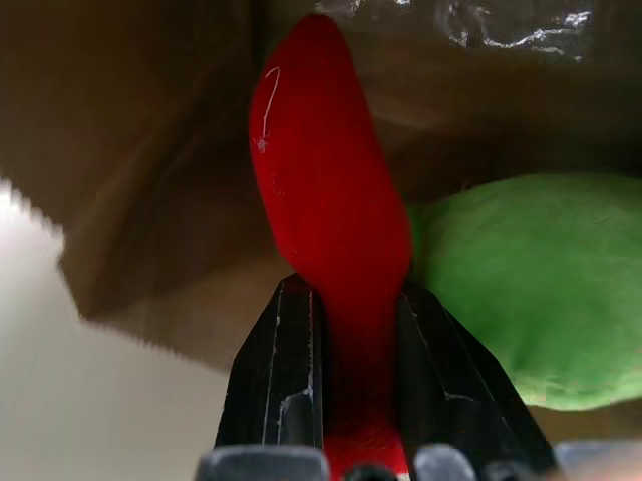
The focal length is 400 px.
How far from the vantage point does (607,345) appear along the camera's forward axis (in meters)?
0.08

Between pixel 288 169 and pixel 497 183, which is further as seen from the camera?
pixel 497 183

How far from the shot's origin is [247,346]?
6.5cm

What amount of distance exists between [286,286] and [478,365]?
0.04 meters

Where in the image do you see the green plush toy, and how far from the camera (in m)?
(512, 292), 0.086 m

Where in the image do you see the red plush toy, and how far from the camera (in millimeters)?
(327, 219), 77 millimeters

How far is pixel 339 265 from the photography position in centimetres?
7.6

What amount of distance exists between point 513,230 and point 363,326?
0.05m

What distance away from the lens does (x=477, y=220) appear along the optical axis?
99 mm

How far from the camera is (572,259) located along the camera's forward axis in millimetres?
86

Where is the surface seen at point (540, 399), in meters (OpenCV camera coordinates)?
(0.048, 0.034, 0.083)

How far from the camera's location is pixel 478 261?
0.09 meters

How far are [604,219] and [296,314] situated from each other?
75 mm

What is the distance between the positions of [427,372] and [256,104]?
0.06 metres

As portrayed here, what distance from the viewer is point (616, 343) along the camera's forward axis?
0.08 metres

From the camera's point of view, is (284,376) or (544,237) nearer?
(284,376)

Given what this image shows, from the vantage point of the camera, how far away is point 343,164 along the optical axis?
7.9 centimetres

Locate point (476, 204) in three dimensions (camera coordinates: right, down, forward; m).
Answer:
(0.043, -0.010, 0.104)
